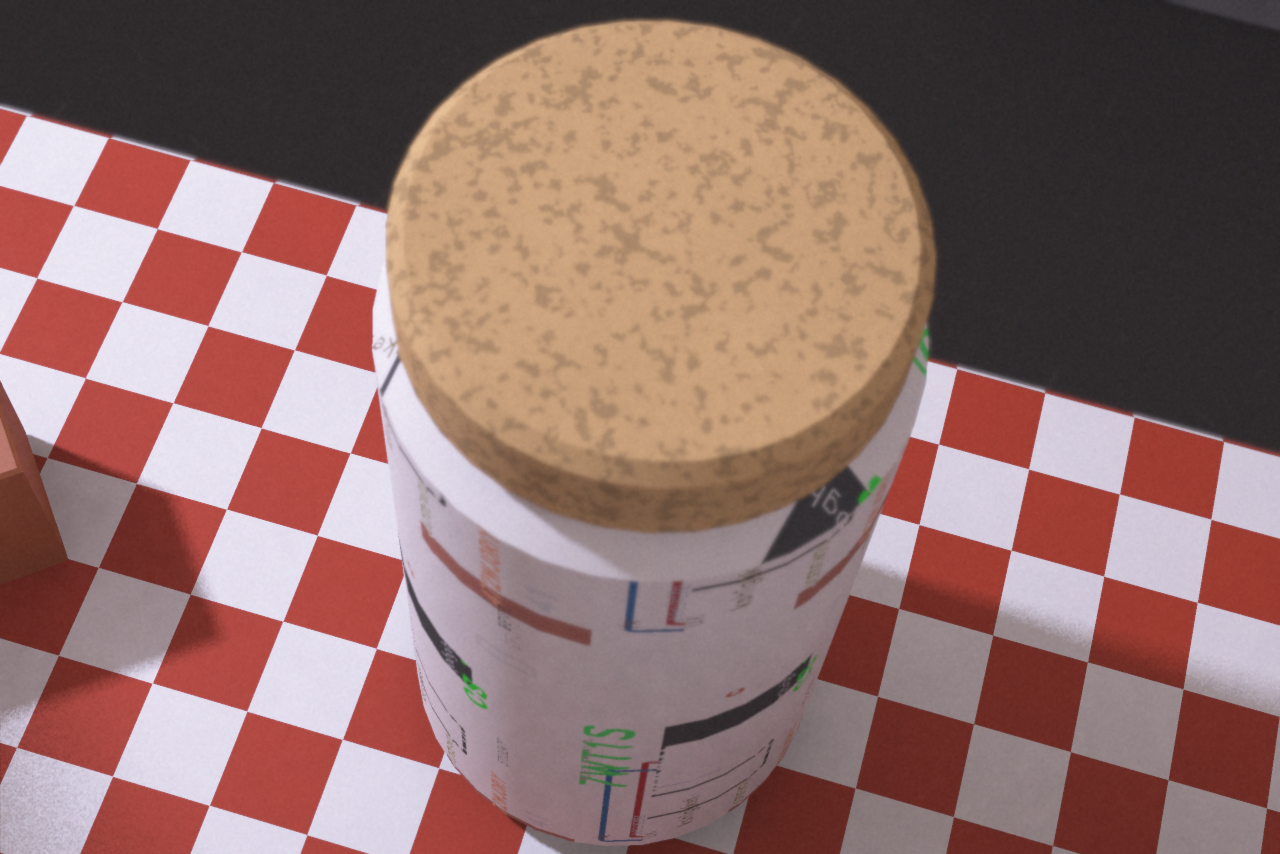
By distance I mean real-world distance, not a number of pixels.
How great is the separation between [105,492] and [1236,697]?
0.193 metres

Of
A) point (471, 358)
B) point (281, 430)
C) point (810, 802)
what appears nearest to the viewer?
point (471, 358)

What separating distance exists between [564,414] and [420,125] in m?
1.274

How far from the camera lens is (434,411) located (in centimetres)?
20.7

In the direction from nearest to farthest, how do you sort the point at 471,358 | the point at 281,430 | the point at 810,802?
the point at 471,358 < the point at 810,802 < the point at 281,430

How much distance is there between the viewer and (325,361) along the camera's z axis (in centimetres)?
34.7

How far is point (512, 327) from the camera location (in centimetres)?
20.1

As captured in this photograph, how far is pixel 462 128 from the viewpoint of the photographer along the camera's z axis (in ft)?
0.696

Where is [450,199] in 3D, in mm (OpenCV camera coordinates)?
(-20, -24, 208)

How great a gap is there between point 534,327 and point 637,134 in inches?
1.05

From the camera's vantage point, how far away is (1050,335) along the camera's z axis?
138.8 cm

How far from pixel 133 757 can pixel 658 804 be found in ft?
0.286

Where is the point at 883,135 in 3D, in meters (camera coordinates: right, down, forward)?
(0.027, -0.032, 0.215)

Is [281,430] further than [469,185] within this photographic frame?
Yes

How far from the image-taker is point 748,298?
20.4 cm

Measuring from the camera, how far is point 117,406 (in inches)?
13.43

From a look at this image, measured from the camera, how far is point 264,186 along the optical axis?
363mm

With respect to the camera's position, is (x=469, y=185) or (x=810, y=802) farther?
(x=810, y=802)

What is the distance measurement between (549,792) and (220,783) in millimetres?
60

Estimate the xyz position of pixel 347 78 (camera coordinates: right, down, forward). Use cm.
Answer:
(-21.7, -25.8, 145.9)

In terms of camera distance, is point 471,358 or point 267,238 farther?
point 267,238

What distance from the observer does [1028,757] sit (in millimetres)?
321

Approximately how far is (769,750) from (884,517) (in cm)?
6.2
